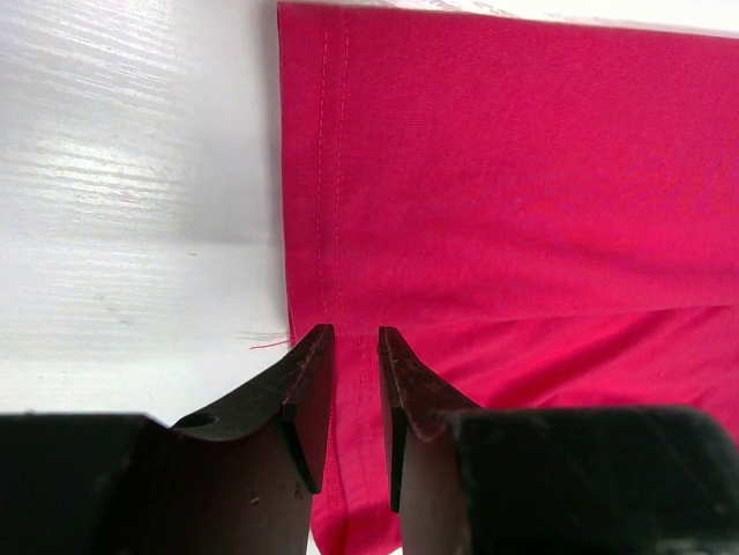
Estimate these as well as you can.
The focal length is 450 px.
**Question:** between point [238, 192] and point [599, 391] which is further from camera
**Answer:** point [599, 391]

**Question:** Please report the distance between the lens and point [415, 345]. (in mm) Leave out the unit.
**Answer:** 213

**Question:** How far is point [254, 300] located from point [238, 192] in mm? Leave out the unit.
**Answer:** 46

